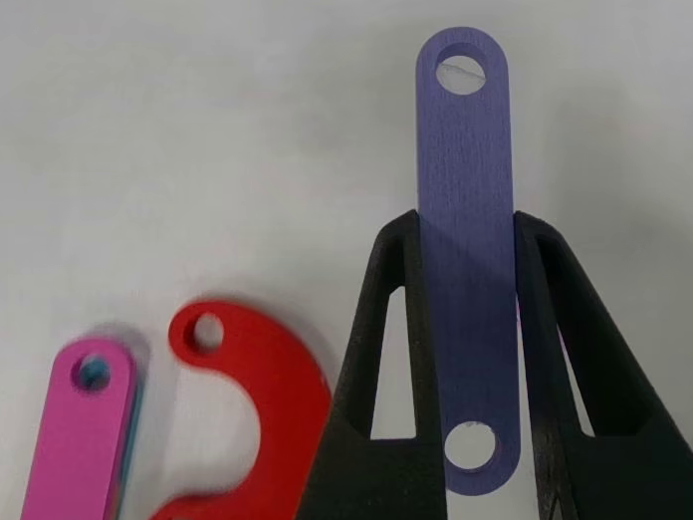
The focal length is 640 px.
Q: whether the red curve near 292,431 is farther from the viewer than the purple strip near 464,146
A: Yep.
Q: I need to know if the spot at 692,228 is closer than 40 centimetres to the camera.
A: Yep.
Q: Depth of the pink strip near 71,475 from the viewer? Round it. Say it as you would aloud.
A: Seventeen centimetres.
